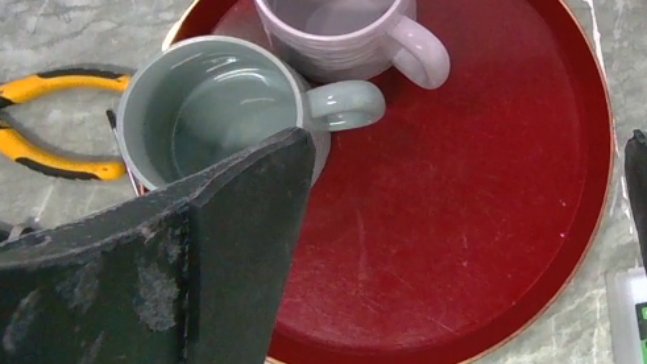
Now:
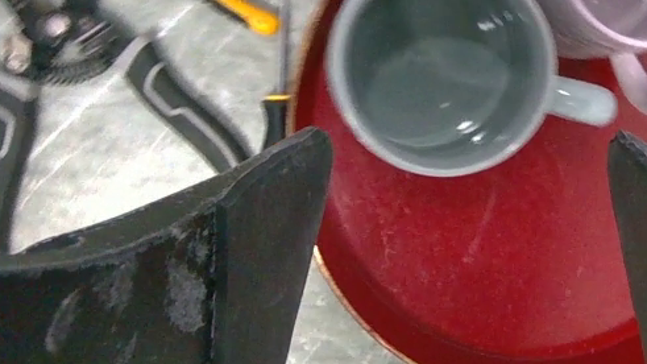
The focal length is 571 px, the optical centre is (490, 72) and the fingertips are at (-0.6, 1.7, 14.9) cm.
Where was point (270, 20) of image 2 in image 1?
[115, 165]
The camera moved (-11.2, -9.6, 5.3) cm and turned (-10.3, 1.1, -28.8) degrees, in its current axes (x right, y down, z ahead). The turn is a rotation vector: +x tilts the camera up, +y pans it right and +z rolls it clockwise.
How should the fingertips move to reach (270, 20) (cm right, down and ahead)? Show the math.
In image 1: (115, 165)
Lens distortion: small
Corrected for the turn = (115, 165) rotated by (10.3, -1.1, 28.8) degrees = (120, -134)
Shift in y = -134 − 20 = -154 px
Pixels from centre = -134 − 72 = -206 px
Depth = (focal length × move down − pixels from centre × move ahead) / shift = (571 × (-9.6) − (-206) × 5.3) / (-154) = (-5481.6 − (-1091.8)) / (-154) = -4389.8 / (-154) = 28.5 cm
Right of the camera = (x − centre x) × depth / focal length = (270 − 490) × 28.5 / 571 = -11.0 cm
Down from the camera = (y − centre y) × depth / focal length = (20 − 72) × 28.5 / 571 = -2.6 cm
From the fingertips = (right, down, depth) − fingertips = (-11.0, -2.6, 28.5) − (-0.6, 1.7, 14.9) = (-10.4, -4.3, 13.6) cm
Would closing now pinch that exact spot? no
